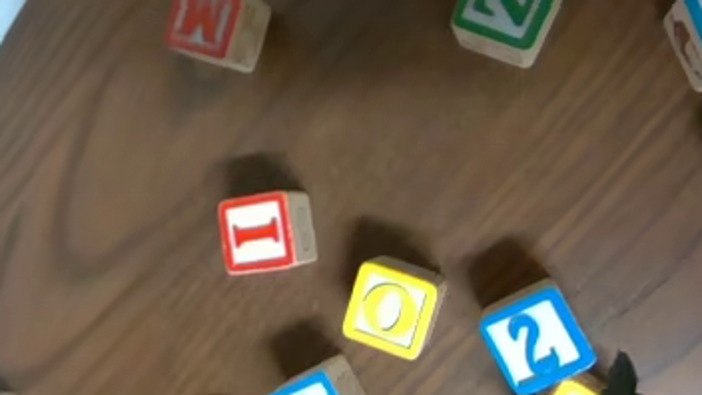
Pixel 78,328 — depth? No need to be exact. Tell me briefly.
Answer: Approximately 0.31m.
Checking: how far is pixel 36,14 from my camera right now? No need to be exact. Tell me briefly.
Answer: 0.32m.
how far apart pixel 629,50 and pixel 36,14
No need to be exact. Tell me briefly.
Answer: 0.27m
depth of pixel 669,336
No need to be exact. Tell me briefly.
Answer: About 0.25m from the camera.
